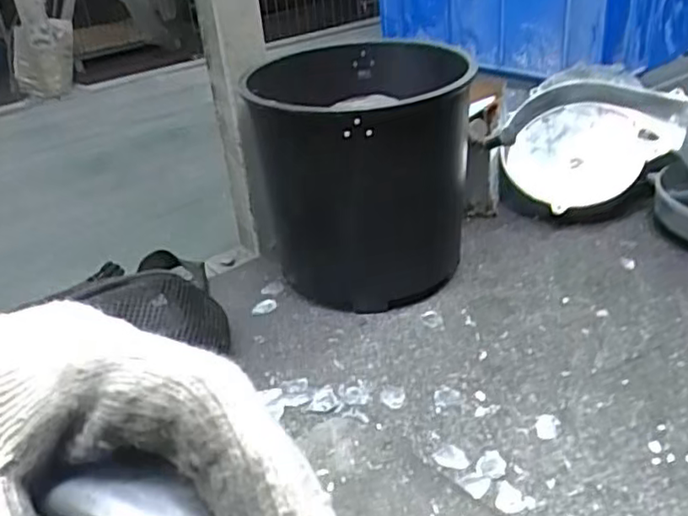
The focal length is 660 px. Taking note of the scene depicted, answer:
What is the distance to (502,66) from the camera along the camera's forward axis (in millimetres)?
1172

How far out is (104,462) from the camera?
0.568 feet

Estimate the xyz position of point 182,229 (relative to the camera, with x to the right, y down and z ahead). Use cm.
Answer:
(-20.7, -3.6, 84.1)

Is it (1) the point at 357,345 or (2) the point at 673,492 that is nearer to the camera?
(2) the point at 673,492

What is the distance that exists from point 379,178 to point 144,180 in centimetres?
48.6

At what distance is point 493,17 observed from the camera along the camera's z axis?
44.68 inches

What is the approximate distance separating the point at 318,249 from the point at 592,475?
28.2 centimetres

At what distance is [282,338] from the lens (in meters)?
0.535

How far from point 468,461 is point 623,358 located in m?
0.150

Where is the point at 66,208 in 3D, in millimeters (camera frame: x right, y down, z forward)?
(-387, -69, 914)

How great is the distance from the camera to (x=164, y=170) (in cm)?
93.5

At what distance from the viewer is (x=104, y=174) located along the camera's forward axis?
38.24 inches

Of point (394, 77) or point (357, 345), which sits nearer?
point (357, 345)

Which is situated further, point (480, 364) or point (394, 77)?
point (394, 77)

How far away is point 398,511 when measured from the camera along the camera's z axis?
1.103 ft

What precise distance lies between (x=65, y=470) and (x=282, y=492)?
2.52 inches

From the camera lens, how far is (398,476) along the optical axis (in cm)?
35.6

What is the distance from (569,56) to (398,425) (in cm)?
82.0

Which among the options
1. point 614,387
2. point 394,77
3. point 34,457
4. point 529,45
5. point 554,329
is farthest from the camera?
point 529,45

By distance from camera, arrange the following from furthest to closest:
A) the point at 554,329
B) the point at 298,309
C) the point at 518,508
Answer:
the point at 298,309 → the point at 554,329 → the point at 518,508

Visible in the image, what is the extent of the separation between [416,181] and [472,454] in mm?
219

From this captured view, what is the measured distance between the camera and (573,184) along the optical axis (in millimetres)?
661

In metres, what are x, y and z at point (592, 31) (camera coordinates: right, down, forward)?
(0.385, -0.351, 1.017)
